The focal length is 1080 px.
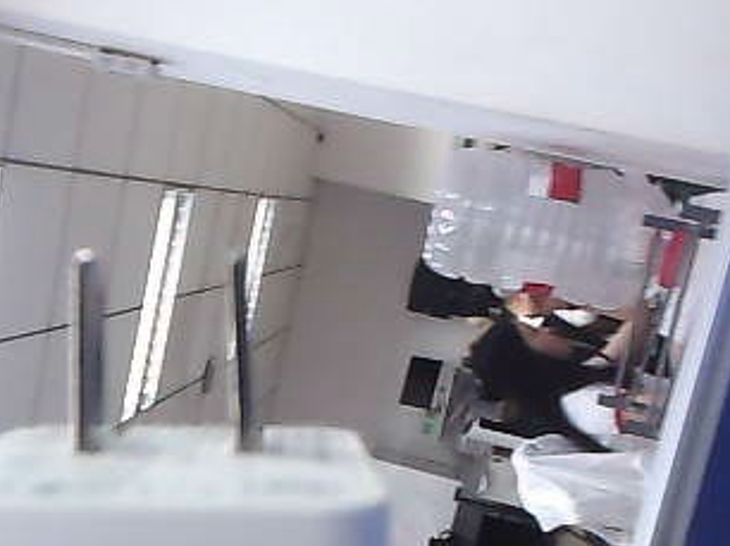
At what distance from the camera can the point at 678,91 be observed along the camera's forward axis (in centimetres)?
174.2

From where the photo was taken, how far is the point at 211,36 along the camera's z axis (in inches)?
72.08

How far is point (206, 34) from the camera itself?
183.1 centimetres

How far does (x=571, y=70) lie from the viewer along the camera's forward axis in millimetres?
1758

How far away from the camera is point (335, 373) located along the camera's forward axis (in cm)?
497.2

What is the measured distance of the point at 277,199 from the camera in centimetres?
499.3

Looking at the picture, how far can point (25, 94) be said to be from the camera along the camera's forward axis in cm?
321.8

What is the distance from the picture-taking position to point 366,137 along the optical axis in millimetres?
5087
